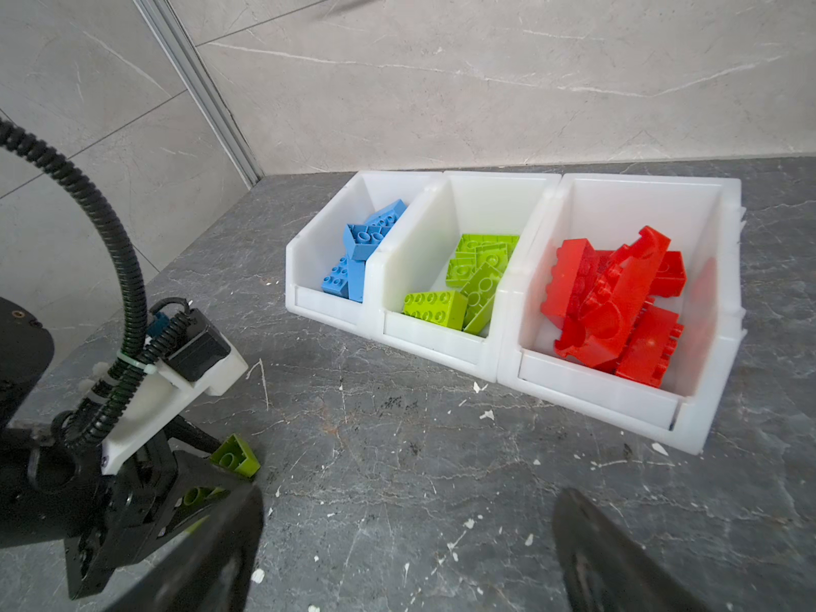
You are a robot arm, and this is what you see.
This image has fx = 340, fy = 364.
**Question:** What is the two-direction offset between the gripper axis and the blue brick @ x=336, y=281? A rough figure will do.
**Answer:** left: 8 centimetres / down: 7 centimetres

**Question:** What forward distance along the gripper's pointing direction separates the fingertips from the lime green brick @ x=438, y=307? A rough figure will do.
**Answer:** 20 centimetres

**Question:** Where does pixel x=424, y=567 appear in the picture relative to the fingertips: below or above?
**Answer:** below

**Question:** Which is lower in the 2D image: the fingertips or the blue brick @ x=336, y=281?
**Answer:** the fingertips

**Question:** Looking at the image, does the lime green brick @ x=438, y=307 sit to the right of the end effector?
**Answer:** yes

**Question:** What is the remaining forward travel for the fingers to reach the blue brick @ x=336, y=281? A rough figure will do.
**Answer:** 30 centimetres

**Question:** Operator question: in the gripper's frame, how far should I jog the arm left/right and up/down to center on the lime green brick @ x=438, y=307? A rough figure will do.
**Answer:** right: 3 centimetres / down: 5 centimetres

